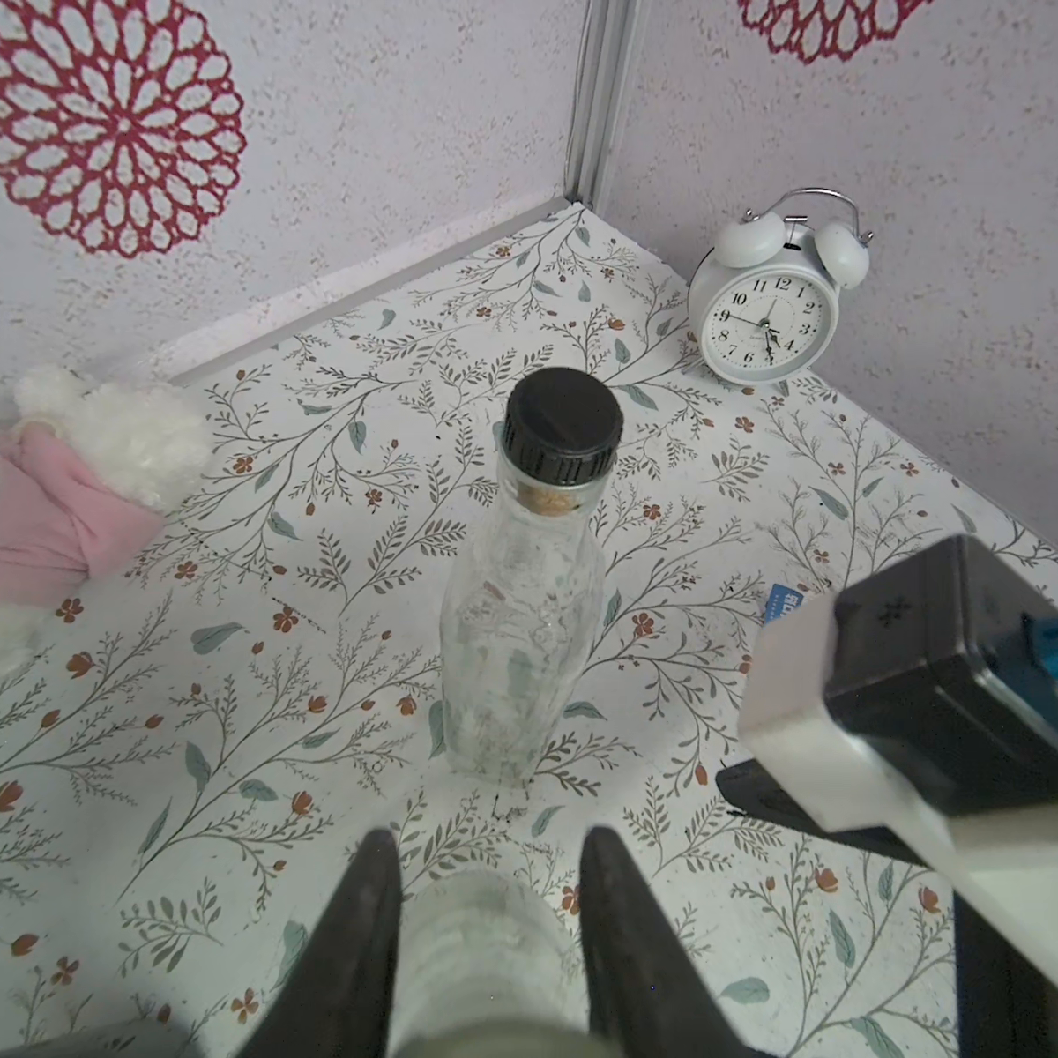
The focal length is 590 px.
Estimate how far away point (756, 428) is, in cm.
49.8
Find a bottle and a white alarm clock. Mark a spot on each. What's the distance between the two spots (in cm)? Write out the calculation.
Bottle: pixel (519, 614), depth ≈ 19.6 cm
White alarm clock: pixel (772, 277), depth ≈ 44.7 cm
Offset in the image plane ≈ 28.5 cm
Depth offset = 44.7 - 19.6 = 25.1 cm
Distance = √(offset in the image plane² + depth offset²) = √(28.5² + 25.1²) = 38.0 cm
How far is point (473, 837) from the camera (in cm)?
33.0
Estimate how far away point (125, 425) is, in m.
0.344
